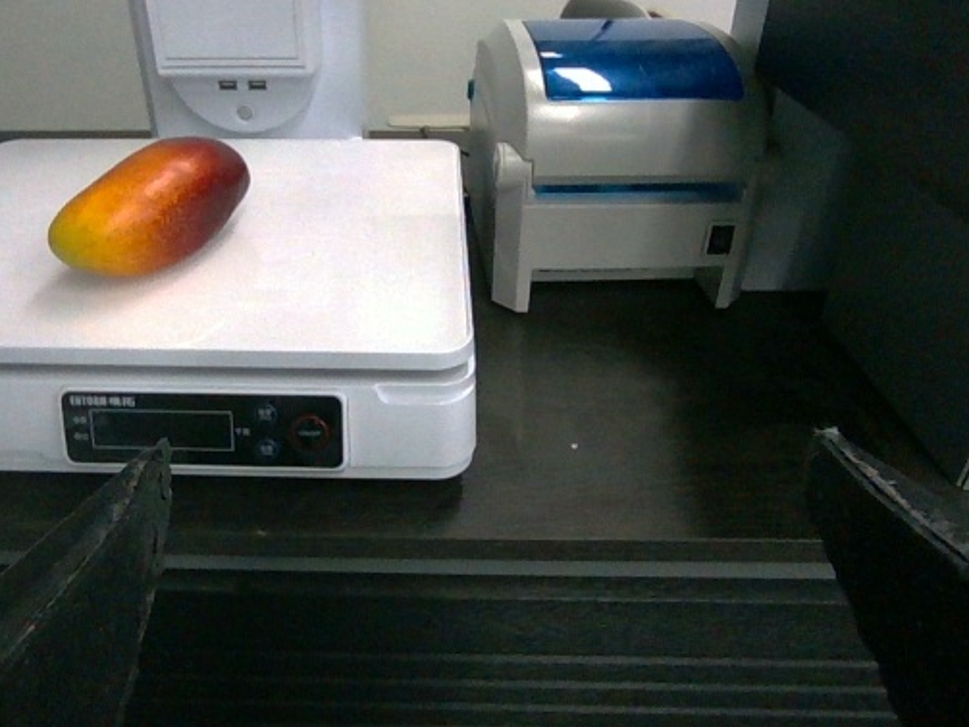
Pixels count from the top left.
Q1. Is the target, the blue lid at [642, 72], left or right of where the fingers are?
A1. Right.

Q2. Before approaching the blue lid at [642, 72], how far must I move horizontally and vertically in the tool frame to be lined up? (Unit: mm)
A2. 130 mm right; 53 mm down.

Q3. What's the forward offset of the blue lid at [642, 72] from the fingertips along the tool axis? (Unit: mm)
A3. 415 mm.

